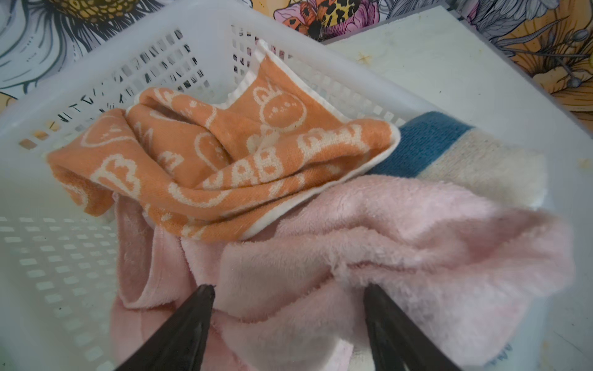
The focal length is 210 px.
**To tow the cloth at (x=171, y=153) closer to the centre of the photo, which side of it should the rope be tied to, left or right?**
Right.

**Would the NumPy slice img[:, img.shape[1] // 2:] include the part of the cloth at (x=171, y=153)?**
No.

